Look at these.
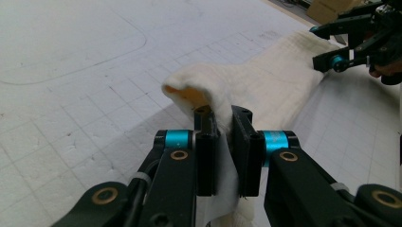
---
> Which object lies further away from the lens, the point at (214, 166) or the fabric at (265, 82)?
The fabric at (265, 82)
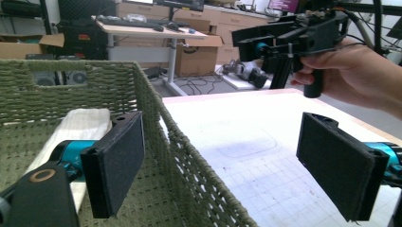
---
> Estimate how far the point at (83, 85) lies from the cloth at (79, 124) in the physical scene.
80 millimeters
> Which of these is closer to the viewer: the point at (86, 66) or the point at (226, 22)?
The point at (86, 66)
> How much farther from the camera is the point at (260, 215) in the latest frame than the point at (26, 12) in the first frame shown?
68 millimeters
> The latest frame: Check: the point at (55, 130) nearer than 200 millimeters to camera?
No
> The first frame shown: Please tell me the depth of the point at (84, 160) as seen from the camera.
131 millimeters
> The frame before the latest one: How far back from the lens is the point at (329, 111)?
235 millimeters
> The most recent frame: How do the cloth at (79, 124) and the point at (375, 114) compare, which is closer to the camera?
The cloth at (79, 124)
